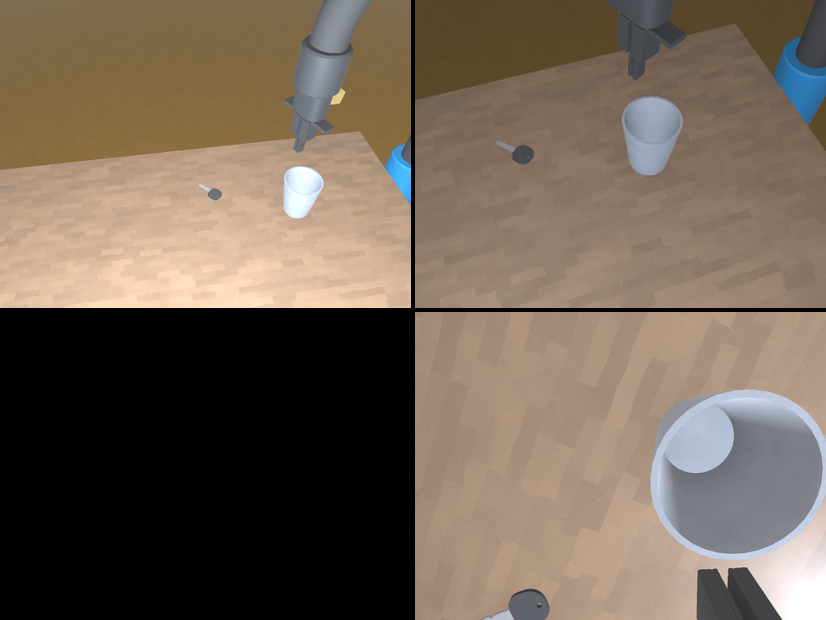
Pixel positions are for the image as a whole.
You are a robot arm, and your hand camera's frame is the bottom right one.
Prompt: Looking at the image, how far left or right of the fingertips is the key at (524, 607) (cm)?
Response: left 9.0

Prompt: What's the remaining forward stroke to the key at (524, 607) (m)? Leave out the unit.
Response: 0.151

